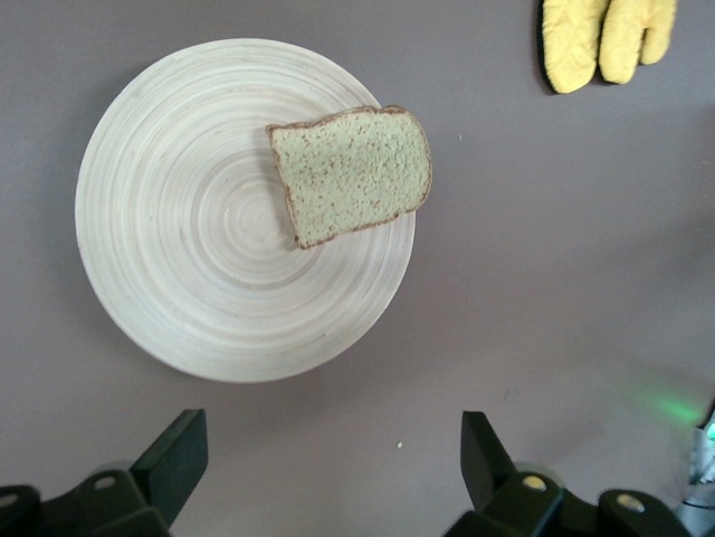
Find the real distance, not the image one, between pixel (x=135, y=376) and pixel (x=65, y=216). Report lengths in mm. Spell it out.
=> one hundred fifty-four millimetres
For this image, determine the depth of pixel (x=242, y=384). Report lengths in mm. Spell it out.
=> four hundred fifty-two millimetres
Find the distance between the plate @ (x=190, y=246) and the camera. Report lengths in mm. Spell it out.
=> three hundred eighty-six millimetres
